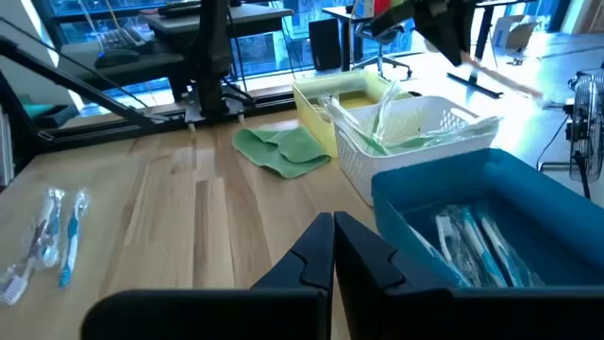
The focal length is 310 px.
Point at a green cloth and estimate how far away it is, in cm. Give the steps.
Position in the image: (286, 150)
Endpoints: (242, 153), (325, 152)
Size in pixels = √((325 - 242)² + (153 - 152)²) = 83 px
Physical size ≈ 15.0 cm
Distance = focal length × physical size / size in pixels = 310 × 15.0 / 83 = 56.0 cm
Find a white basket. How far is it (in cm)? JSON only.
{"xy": [444, 113], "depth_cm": 48.9}
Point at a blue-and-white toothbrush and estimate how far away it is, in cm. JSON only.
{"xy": [82, 198], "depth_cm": 45.8}
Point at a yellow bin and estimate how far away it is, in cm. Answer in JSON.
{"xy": [360, 85], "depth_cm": 73.6}
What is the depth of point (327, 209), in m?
0.415
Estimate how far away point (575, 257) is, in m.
0.316
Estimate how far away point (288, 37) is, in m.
3.448
